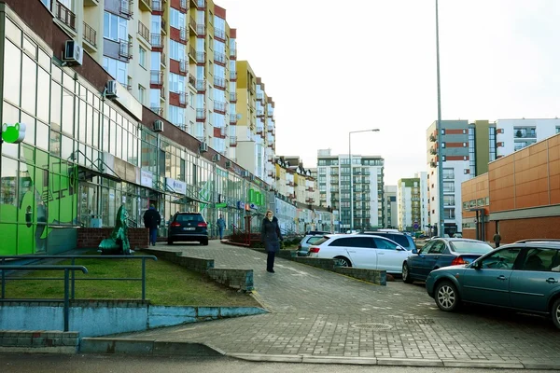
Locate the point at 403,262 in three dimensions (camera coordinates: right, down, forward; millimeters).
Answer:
(3980, 2448, 20188)

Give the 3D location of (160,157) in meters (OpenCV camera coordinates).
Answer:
(-7.82, -1.92, 40.91)

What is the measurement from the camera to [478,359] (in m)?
8.09

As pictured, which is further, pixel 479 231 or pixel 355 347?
pixel 479 231

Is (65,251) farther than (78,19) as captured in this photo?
No

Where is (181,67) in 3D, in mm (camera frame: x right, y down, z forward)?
(-7706, -9313, 49094)

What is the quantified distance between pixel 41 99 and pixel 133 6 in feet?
69.4

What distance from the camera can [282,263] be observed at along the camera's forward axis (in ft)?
69.3

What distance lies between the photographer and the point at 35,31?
19391mm

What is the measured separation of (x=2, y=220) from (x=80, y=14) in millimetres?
18243

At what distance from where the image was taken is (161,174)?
41.4 metres

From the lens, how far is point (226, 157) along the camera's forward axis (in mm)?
64125

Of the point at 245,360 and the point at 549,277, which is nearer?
the point at 245,360

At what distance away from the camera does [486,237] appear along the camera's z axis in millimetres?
67812

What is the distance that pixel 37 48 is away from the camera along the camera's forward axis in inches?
782

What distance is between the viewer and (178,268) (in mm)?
17094

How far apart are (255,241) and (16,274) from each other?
16990mm

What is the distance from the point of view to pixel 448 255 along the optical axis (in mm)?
17047

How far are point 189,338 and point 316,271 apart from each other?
9.93 m

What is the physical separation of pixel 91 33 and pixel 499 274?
93.0ft

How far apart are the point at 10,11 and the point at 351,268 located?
39.6 ft

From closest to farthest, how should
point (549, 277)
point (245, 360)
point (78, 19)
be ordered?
point (245, 360) → point (549, 277) → point (78, 19)

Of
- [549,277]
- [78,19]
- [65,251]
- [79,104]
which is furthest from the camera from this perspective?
[78,19]
